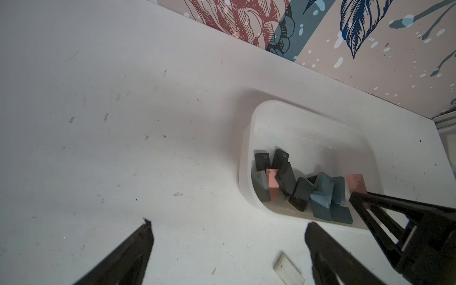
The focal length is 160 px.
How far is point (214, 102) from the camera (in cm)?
29.9
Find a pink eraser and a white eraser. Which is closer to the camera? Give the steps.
Pink eraser: pixel (271, 172), depth ≈ 25.8 cm
White eraser: pixel (285, 270), depth ≈ 23.4 cm
Depths: 23.4 < 25.8
Answer: white eraser
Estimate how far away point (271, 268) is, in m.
0.238
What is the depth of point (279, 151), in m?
0.291
